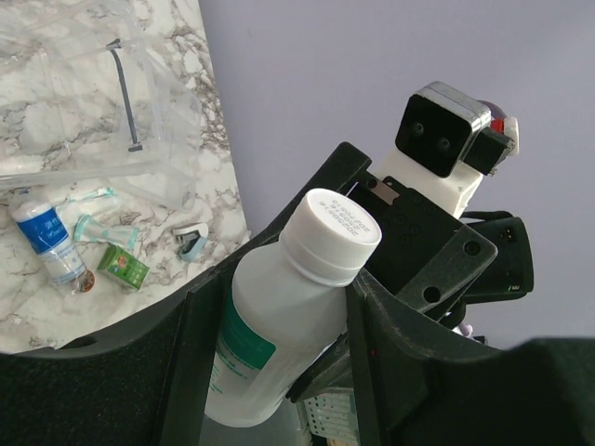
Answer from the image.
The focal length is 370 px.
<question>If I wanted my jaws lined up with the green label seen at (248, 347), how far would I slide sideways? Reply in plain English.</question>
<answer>1.1 cm to the left, more or less.</answer>
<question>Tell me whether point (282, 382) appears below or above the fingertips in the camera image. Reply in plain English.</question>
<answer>Point (282, 382) appears below the fingertips in the camera image.</answer>
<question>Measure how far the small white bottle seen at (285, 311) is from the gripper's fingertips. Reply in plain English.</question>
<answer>approx 3.3 cm</answer>
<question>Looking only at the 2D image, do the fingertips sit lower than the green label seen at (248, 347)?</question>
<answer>No.</answer>
